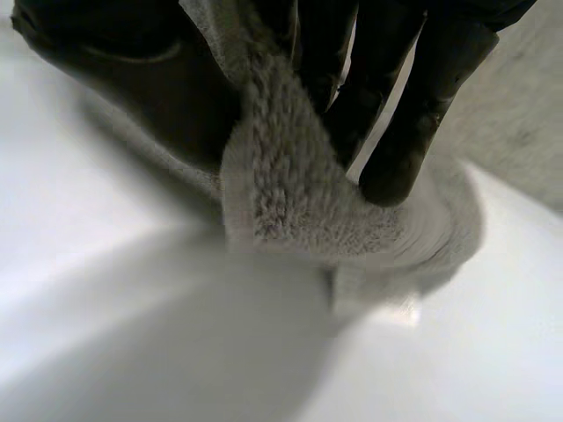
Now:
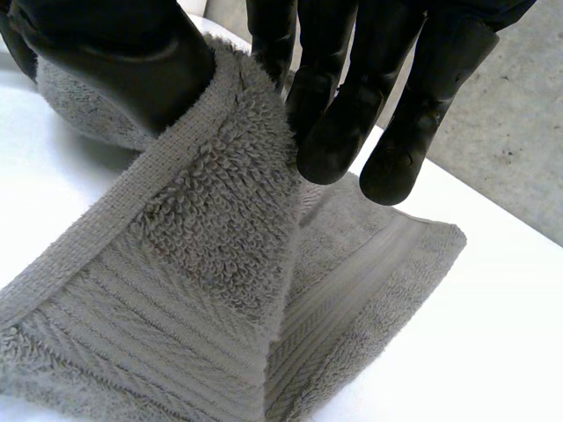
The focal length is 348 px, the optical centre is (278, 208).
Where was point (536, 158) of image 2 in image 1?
[553, 138]
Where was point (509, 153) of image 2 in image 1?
[525, 134]
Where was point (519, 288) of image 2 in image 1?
[559, 268]
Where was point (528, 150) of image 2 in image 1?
[545, 130]
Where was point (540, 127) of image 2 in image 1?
[558, 106]
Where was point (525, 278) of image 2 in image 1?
[561, 258]
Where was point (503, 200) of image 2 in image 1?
[519, 182]
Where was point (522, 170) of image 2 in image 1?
[538, 151]
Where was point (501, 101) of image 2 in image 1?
[517, 80]
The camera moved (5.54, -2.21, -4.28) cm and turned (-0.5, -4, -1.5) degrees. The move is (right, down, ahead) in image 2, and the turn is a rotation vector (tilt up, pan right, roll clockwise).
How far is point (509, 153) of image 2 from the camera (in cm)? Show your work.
In image 1: (525, 134)
Lens distortion: small
Without the rotation = (525, 134) rotated by (0.5, 4, 1.5) degrees = (566, 134)
Disparity in x = 566 − 509 = 57 px
Pixels from centre = 566 − 278 = 288 px
Depth = (focal length × move right − pixels from centre × move ahead) ÷ disparity = (348 × 5.54 − 288 × (-4.28)) ÷ 57 = (1927.92 − (-1232.64)) ÷ 57 = 3160.56 ÷ 57 = 55.4 cm
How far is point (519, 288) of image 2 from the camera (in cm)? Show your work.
In image 1: (559, 268)
Lens distortion: small
Without the rotation = (559, 268) rotated by (0.5, 4, 1.5) degrees = (599, 277)
Disparity in x = 599 − 519 = 80 px
Pixels from centre = 599 − 278 = 321 px
Depth = (focal length × move right − pixels from centre × move ahead) ÷ disparity = (348 × 5.54 − 321 × (-4.28)) ÷ 80 = (1927.92 − (-1373.88)) ÷ 80 = 3301.8 ÷ 80 = 41.3 cm
